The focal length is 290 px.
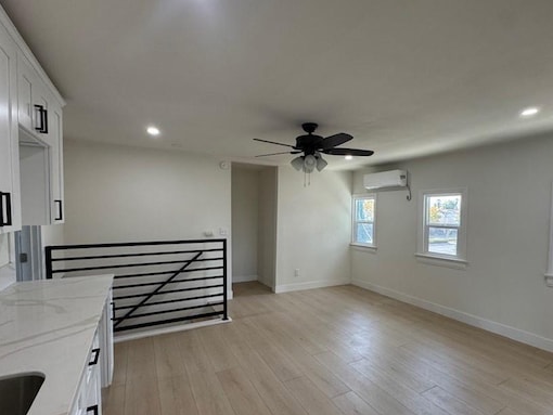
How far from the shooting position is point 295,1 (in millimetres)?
1357

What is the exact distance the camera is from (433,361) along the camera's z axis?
2.78 metres

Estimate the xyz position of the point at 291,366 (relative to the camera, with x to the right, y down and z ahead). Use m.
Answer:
(0.15, 1.55, 2.73)

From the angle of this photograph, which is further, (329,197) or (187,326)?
(329,197)

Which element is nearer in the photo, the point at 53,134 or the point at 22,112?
the point at 22,112

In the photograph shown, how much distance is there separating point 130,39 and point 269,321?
11.1ft

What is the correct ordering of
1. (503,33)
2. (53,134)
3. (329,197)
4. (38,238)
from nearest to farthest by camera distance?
(503,33), (53,134), (38,238), (329,197)

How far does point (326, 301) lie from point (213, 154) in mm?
2988

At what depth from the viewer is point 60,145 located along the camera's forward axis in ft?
7.97

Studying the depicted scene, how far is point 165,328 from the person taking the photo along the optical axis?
3.66m

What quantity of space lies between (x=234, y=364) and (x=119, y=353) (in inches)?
49.5

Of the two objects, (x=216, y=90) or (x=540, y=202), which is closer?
(x=216, y=90)

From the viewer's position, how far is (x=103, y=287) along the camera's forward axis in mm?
2158

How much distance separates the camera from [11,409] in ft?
3.53

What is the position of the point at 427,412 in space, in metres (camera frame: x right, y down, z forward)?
(1.15, 1.55, 2.06)

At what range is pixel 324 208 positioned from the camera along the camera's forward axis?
573 cm

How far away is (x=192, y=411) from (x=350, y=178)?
192 inches

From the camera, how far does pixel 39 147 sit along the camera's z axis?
2127 millimetres

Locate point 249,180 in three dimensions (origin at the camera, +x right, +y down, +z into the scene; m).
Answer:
(-0.54, -0.55, 6.31)

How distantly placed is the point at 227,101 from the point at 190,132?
1143mm

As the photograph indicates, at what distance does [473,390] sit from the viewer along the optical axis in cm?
230

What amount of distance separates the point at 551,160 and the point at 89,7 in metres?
4.16

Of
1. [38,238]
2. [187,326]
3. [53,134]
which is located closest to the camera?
[53,134]
